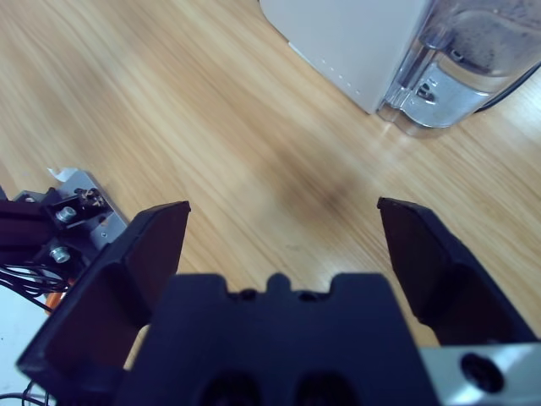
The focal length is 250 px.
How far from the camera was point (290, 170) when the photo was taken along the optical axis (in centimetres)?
26.5

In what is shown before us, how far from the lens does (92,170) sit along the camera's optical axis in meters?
0.293

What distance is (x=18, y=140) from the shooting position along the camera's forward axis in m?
0.312

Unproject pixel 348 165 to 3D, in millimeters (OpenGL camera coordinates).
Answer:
(73, 51, -258)

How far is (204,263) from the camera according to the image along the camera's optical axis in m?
0.265

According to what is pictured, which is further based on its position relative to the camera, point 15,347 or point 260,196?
point 15,347

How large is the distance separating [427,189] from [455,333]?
0.670ft

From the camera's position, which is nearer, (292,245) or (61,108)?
(292,245)

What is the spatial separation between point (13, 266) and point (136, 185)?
0.132 m

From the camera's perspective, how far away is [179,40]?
0.297 meters

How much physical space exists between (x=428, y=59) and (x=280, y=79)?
15.2 centimetres

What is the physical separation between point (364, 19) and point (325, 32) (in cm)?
5.2

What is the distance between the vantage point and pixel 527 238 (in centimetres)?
23.0

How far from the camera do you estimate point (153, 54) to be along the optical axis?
30.0 cm

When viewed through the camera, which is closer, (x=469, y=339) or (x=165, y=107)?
(x=469, y=339)

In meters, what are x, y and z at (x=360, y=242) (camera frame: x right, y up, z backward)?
(0.082, -0.027, -0.249)

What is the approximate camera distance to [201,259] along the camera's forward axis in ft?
0.874
